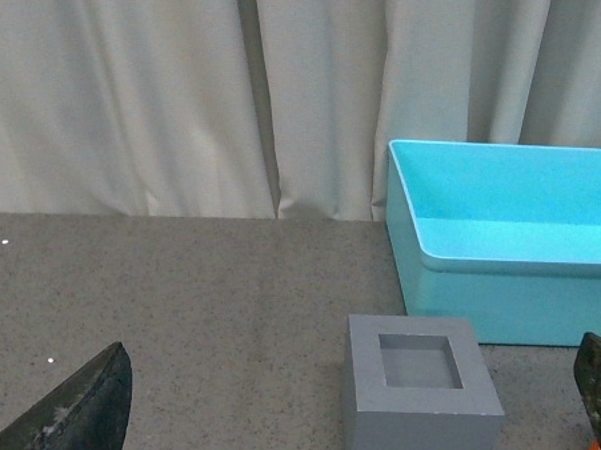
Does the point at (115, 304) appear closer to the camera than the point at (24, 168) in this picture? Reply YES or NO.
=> YES
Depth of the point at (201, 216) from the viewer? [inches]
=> 26.4 inches
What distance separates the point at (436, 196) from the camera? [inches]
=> 26.0 inches
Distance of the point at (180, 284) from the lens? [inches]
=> 21.6 inches
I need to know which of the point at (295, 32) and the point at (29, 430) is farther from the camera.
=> the point at (295, 32)
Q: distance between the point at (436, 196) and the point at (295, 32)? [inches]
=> 10.3 inches
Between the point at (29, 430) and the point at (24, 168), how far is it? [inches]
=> 25.0 inches
